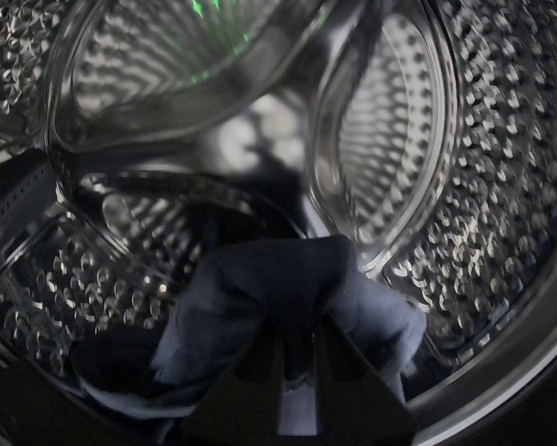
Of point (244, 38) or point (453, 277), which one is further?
point (453, 277)

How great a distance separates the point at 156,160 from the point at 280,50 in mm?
150

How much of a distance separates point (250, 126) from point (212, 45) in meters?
0.08

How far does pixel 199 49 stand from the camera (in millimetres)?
128

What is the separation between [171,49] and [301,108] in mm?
133

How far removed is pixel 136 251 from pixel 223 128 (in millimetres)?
195

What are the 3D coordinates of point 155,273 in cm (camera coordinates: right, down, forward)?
(-16.1, 6.7, 23.8)

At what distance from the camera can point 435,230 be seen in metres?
0.23

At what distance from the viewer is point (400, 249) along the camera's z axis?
0.900ft

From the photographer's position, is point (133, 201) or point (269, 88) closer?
point (269, 88)

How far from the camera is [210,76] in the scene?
0.13m

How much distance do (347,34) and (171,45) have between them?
159mm

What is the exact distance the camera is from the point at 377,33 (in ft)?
0.42

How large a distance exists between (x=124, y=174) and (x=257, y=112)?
0.15 m

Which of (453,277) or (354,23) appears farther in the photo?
(453,277)

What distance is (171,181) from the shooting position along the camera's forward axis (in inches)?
7.29

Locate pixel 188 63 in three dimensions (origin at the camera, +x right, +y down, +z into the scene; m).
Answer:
(-0.082, -0.135, 0.132)

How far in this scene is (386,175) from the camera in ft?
0.77

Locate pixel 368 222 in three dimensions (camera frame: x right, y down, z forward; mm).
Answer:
(127, 1, 267)

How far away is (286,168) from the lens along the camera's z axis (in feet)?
0.57

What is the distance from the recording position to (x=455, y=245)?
0.650ft

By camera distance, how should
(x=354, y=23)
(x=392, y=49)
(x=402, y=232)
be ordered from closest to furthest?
1. (x=354, y=23)
2. (x=392, y=49)
3. (x=402, y=232)

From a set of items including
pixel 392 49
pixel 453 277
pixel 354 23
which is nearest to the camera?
pixel 354 23
